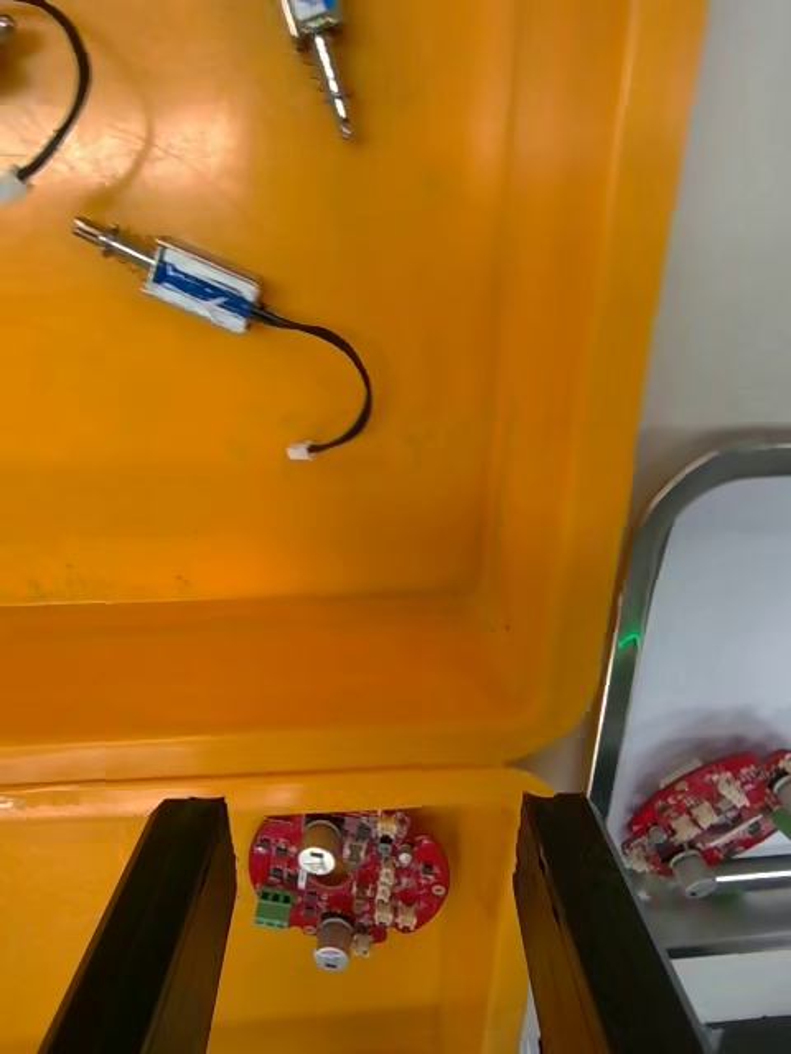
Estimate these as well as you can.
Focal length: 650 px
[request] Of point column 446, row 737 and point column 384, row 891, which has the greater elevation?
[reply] point column 446, row 737
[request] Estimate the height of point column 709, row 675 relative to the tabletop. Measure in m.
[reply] 0.000m
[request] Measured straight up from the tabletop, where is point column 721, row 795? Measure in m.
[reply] 0.019m
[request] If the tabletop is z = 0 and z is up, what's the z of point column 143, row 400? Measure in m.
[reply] 0.000m
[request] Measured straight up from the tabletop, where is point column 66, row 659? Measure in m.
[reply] 0.026m
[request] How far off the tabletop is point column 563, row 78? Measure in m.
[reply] 0.032m
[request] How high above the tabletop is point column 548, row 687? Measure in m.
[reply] 0.065m
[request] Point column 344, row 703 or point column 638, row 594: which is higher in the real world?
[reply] point column 344, row 703
